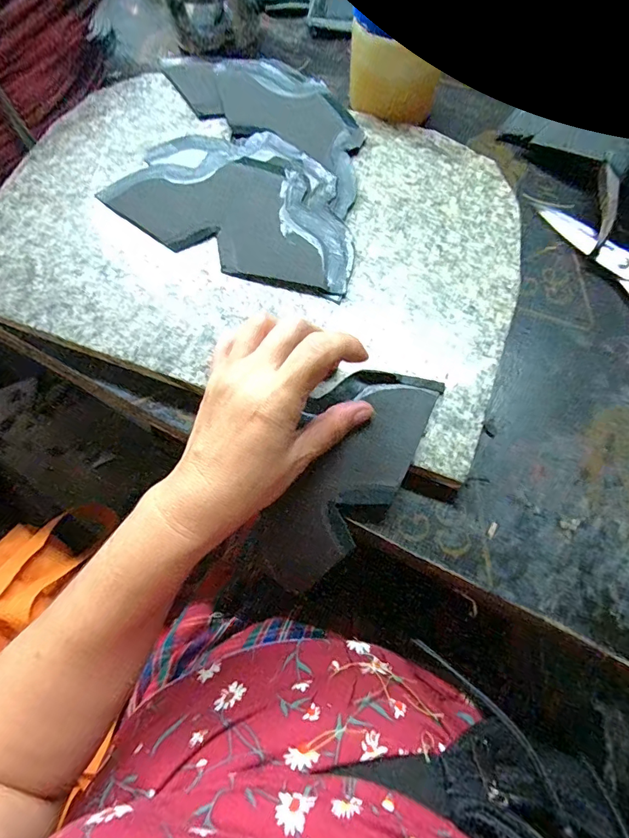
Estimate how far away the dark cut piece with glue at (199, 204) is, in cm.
32.8
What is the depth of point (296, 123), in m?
0.35
